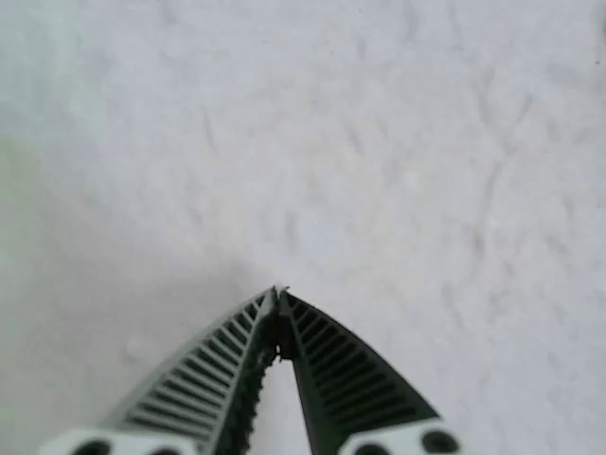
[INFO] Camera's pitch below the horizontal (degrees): 83°
